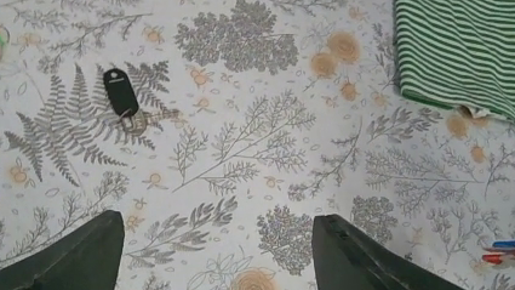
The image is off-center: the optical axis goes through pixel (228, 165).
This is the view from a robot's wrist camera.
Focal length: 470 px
I'm trying to figure out where the black-tagged key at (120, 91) is compared to the tips of the gripper fingers. Can you give me x, y, z in cm? The axes follow the camera: x forward, y right, z up.
=> (26.3, -8.9, 8.2)
